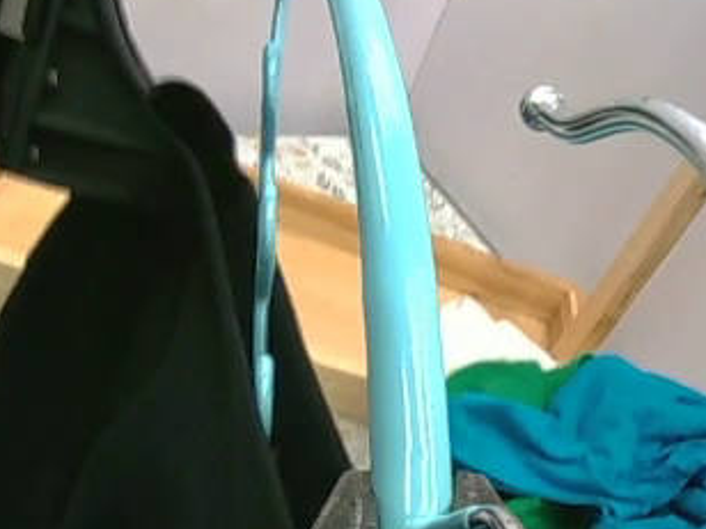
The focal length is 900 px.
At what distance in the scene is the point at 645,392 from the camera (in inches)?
22.10

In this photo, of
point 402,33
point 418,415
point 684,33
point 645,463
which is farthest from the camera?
point 402,33

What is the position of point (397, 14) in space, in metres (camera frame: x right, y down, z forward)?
(0.054, -0.285, 1.082)

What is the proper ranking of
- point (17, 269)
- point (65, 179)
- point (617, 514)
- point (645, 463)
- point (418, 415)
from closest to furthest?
point (418, 415)
point (65, 179)
point (617, 514)
point (645, 463)
point (17, 269)

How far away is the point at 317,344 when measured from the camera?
77.7 centimetres

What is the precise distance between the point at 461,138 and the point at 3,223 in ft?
1.758

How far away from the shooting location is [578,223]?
0.953 m

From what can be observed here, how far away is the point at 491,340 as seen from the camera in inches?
26.83

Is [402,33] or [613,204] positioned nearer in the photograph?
[613,204]

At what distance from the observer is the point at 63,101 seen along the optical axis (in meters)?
0.360

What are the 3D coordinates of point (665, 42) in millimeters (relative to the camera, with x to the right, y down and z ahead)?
(297, -209, 859)

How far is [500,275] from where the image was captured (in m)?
0.904

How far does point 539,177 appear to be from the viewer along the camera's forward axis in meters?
0.993

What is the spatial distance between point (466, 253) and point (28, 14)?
603mm

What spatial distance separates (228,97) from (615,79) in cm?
41.3

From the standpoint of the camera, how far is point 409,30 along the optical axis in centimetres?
110.4

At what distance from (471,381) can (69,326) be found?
0.296 m

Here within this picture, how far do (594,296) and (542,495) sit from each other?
328 mm

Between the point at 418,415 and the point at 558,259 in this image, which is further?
the point at 558,259

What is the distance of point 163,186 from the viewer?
37.2 centimetres

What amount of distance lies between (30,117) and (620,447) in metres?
0.365

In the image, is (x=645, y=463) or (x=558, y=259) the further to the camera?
(x=558, y=259)

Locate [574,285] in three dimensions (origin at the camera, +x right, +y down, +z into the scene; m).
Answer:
(0.226, 0.021, 0.911)
